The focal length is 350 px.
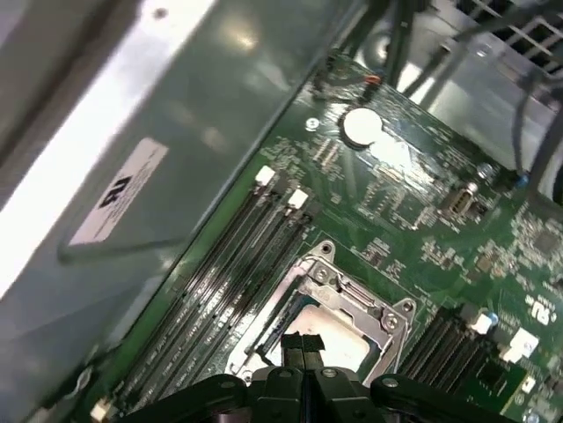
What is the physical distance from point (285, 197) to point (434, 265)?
0.09 m

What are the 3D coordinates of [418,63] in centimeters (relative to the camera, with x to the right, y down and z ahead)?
(8.5, -9.4, 21.3)

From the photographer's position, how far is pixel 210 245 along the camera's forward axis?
0.19 m

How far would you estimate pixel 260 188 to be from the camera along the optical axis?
7.31 inches

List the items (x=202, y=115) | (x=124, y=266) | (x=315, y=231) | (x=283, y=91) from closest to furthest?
(x=202, y=115), (x=124, y=266), (x=283, y=91), (x=315, y=231)

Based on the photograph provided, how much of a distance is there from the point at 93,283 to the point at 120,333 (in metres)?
0.10

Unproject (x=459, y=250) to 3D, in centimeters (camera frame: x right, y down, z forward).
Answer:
(10.1, 2.0, 19.6)

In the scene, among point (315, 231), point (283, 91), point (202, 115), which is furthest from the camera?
point (315, 231)

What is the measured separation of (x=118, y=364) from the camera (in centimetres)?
19.3

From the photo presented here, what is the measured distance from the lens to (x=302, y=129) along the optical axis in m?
0.20

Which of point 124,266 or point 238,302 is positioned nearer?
point 124,266

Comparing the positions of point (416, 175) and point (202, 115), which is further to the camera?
point (416, 175)

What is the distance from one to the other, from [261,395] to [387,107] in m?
0.16

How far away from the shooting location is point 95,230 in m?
0.09

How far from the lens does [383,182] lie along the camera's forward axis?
0.644 feet

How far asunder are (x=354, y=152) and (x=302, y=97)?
43mm

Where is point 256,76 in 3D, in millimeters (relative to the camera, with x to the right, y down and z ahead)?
(-9, -49, 122)

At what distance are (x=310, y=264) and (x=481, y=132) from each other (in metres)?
0.13

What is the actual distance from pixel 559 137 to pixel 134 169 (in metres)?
0.17

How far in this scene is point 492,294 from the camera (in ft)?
0.64

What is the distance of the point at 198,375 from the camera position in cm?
18.9

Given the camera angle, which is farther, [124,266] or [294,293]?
[294,293]

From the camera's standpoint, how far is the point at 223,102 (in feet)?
0.36
